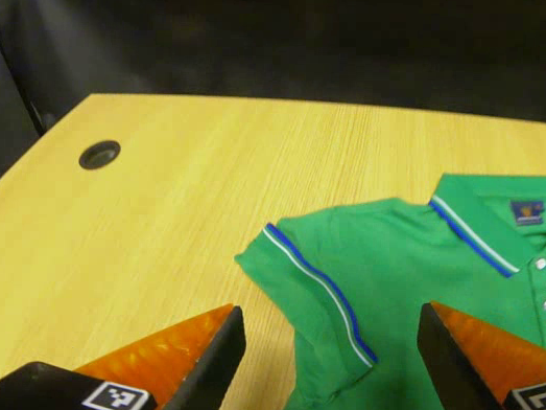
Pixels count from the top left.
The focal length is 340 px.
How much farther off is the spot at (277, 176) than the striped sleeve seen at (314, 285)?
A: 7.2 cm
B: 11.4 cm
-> A
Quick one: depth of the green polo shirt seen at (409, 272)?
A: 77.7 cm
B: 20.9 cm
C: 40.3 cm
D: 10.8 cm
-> B
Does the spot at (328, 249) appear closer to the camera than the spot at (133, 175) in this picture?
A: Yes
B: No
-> A
